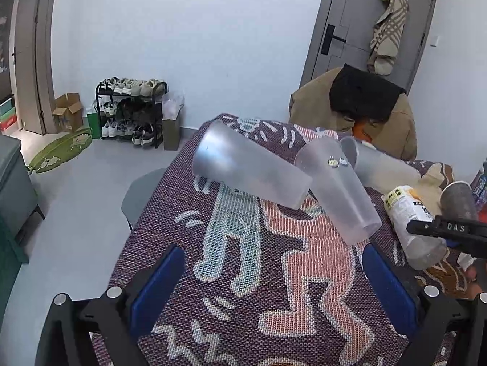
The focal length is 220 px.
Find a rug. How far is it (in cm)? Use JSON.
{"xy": [273, 325], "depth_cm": 18.3}
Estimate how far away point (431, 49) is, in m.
1.143
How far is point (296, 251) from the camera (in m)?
0.261
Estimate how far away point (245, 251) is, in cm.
24.7
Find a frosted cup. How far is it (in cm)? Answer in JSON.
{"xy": [228, 158], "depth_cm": 27.9}
